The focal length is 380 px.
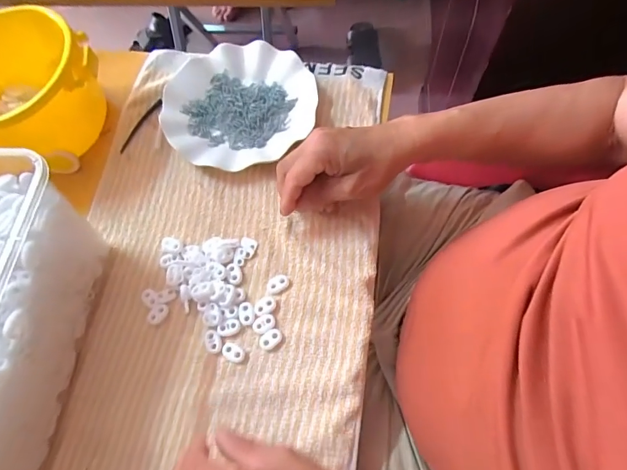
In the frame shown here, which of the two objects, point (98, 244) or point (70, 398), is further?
point (98, 244)

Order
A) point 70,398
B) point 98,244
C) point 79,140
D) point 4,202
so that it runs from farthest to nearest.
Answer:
point 79,140
point 98,244
point 70,398
point 4,202

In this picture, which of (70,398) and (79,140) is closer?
(70,398)

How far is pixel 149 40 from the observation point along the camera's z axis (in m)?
1.206

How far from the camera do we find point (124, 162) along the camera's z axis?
18.02 inches

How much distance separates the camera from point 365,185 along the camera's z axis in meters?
0.366

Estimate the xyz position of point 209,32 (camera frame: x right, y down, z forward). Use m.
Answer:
(-0.313, -0.611, 1.155)

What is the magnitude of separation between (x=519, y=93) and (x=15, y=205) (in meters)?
0.460

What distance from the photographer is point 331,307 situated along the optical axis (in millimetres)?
371

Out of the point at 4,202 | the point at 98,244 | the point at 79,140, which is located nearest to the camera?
the point at 4,202

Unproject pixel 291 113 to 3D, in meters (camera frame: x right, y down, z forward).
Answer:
(-0.026, -0.144, 0.457)

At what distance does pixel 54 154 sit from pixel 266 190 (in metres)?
0.239

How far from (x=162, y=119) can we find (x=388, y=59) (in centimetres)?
101.0

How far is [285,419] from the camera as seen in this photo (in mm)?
337

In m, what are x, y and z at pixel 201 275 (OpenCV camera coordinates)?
(-0.112, 0.040, 0.378)

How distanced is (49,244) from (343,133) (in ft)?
0.860

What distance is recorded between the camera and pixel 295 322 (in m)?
0.370

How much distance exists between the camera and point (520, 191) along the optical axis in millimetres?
439

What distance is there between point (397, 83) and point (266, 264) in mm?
1105

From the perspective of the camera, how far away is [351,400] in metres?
0.340

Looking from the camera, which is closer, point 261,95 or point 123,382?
point 123,382

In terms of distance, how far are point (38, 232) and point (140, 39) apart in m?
1.151

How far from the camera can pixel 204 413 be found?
346 mm
